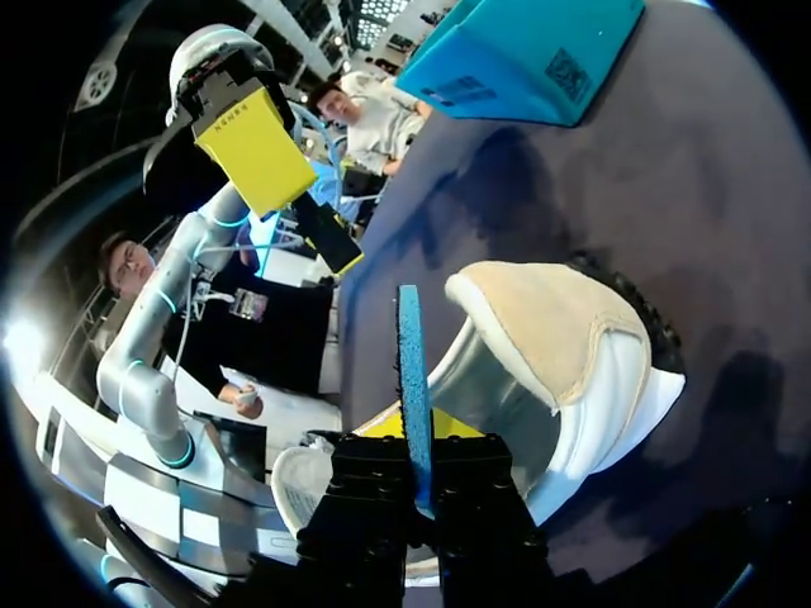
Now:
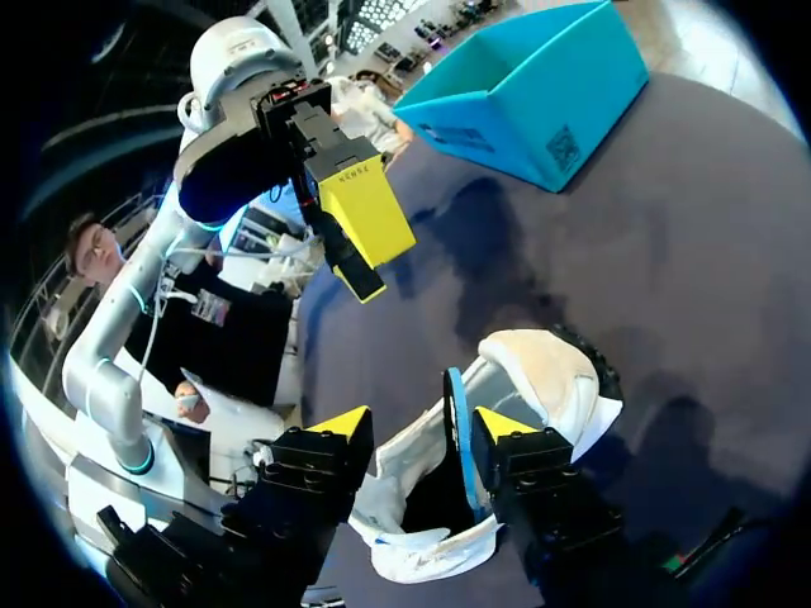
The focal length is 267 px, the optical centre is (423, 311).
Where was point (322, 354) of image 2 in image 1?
[358, 339]
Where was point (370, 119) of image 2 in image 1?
[390, 105]
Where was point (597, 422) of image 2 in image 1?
[649, 408]
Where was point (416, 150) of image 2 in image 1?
[433, 122]
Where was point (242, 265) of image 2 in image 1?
[287, 263]
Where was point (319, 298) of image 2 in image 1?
[356, 283]
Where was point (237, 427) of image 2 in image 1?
[293, 420]
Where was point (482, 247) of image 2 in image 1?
[503, 201]
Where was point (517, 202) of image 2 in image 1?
[538, 146]
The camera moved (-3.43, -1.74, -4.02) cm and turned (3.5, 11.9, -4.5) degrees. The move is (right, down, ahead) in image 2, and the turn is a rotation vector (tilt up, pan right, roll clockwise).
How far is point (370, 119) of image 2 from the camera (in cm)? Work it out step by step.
In image 1: (390, 105)
Lens distortion: too large to triangulate
Depth ≈ 116.9 cm
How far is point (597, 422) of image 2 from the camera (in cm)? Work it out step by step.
In image 1: (649, 408)
Lens distortion: too large to triangulate
Depth ≈ 14.0 cm
